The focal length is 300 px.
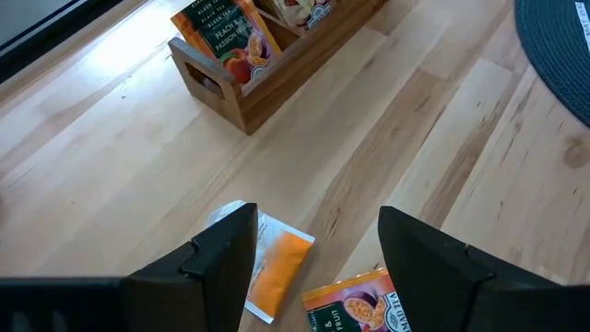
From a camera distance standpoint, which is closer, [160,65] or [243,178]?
[243,178]

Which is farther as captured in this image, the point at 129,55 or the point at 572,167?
the point at 129,55

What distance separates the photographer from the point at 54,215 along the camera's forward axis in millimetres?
234

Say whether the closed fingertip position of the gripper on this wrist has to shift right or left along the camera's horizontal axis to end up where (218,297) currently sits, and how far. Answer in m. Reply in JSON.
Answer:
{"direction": "left", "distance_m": 0.027}

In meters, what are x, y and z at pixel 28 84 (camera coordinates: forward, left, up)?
(0.289, 0.264, 0.083)

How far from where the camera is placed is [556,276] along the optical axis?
21.5 cm

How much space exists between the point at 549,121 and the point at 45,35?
19.81 inches

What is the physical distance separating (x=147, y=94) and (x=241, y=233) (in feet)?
0.848

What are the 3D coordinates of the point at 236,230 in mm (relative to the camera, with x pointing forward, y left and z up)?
(83, 17, -17)

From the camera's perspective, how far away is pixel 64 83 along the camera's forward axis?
0.291 metres

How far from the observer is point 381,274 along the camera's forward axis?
0.702ft

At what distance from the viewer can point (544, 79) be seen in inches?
11.46

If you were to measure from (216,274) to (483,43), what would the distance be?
369mm

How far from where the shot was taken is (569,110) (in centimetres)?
27.8

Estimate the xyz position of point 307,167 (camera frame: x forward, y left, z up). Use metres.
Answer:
(0.253, -0.008, 0.002)

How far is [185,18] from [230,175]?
0.128 m

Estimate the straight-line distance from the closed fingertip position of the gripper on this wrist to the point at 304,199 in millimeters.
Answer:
131

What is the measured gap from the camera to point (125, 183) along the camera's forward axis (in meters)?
0.247

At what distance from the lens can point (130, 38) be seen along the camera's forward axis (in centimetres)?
31.6

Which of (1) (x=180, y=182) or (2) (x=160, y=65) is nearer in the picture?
(1) (x=180, y=182)

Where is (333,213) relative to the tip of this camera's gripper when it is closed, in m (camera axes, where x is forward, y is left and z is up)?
(0.126, -0.018, -0.016)

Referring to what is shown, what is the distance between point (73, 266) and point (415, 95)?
320 millimetres

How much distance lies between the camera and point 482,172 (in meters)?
0.251

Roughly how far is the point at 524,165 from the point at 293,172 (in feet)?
0.648

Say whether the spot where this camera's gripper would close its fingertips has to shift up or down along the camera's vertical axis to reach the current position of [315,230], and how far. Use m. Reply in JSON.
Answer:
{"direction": "down", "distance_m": 0.028}
